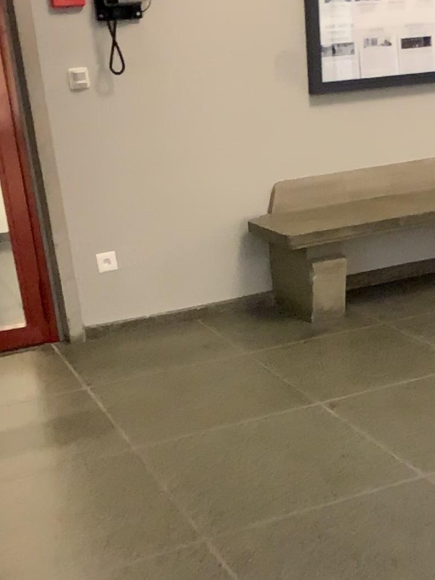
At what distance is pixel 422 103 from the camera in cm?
458

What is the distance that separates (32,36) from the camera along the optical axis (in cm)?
386

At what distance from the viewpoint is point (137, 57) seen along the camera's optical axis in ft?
13.2

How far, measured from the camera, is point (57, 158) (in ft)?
13.1

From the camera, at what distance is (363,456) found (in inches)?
107

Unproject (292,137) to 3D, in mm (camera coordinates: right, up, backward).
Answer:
(367, 739, -4381)

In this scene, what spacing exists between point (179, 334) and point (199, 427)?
1.10m

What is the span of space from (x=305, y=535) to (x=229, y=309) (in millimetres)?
2191

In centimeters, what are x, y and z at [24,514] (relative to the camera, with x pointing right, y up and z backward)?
(-56, -65, -257)

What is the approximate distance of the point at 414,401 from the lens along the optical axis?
3.08m

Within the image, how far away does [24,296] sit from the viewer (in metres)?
4.08

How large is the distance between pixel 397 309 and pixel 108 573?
235 cm

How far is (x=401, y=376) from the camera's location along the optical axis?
3.32 m

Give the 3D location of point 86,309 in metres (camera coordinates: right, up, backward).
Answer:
(-0.60, -0.09, -4.19)

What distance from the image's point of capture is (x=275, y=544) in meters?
2.26
